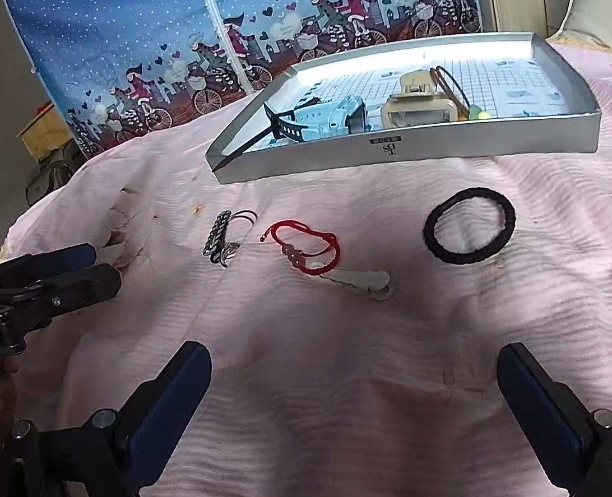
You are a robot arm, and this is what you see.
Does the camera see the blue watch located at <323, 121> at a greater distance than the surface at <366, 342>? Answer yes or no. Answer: Yes.
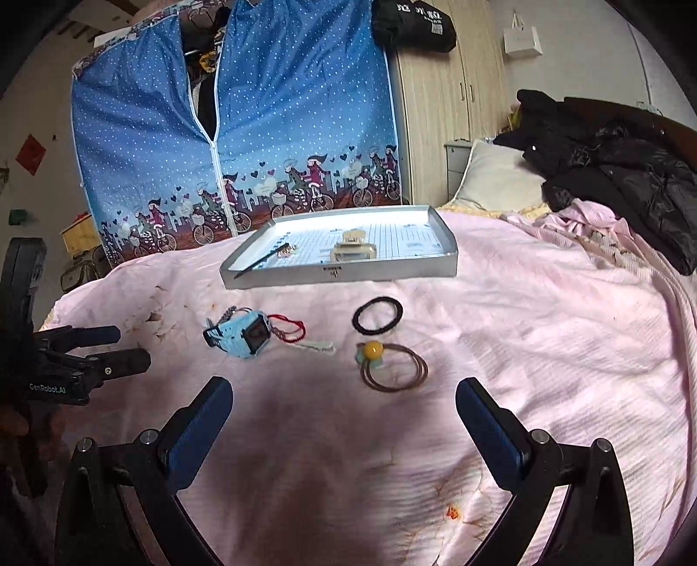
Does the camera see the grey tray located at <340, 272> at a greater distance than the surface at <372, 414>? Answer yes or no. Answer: Yes.
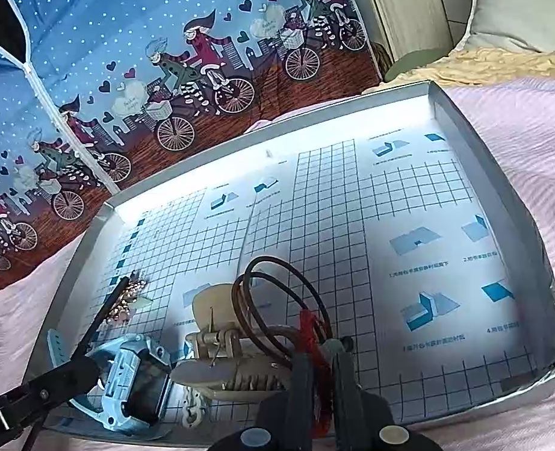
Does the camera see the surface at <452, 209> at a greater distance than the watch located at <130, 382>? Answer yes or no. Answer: Yes.
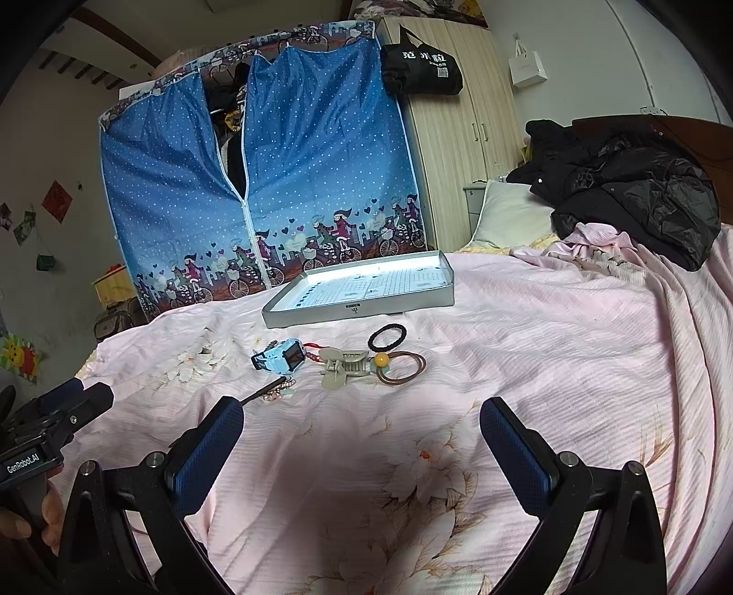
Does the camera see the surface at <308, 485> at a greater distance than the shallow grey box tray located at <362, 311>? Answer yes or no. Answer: No.
